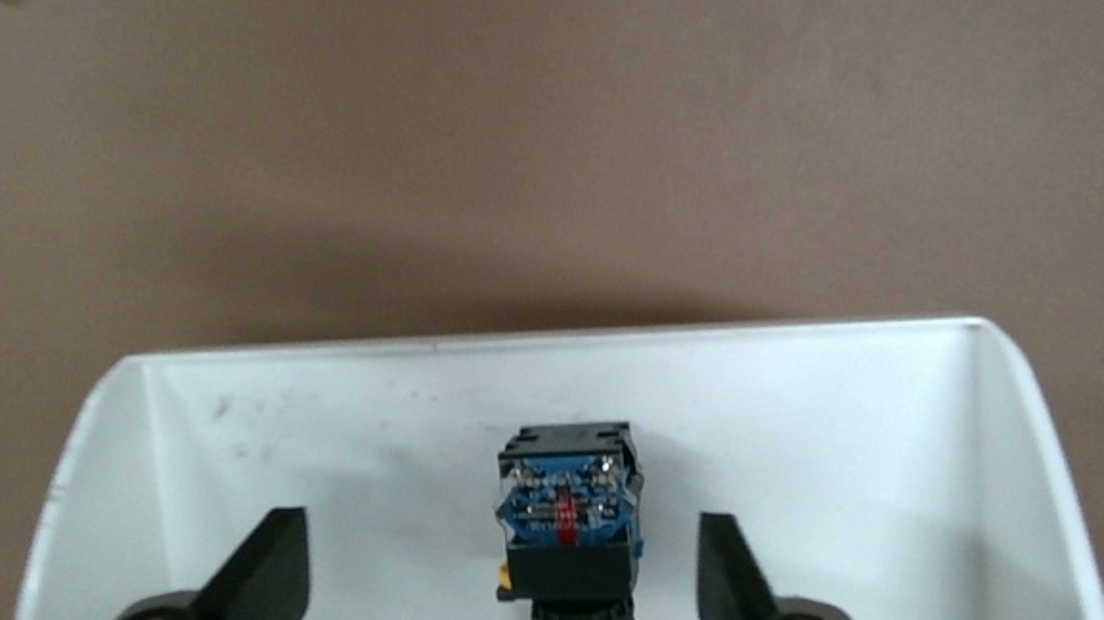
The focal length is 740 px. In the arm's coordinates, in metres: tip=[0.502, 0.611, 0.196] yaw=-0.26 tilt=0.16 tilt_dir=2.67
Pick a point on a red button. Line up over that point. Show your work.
Red button: pixel (569, 538)
Spot straight below the gripper: (532, 482)
Offset right in the image ≈ 0.009 m
Offset up in the image ≈ -0.014 m
Image right, in the arm's axes = (cos(yaw), sin(yaw)) = (cos(-0.26), sin(-0.26)) = (0.966, -0.257)
Image up, in the arm's axes = (-sin(yaw), cos(yaw)) = (0.257, 0.966)
Move = offset right × image right + offset up × image up = 0.009 × (0.966, -0.257) + (-0.014) × (0.257, 0.966) = (0.005, -0.016) m
Goal = tip + move = (0.502, 0.611) + (0.005, -0.016) = (0.507, 0.595) m
Distance to move = √(0.005² + (-0.016)²) = 0.017 m
Lined up to begin with (within 0.02 m)? 0.017 < 0.02, so yes
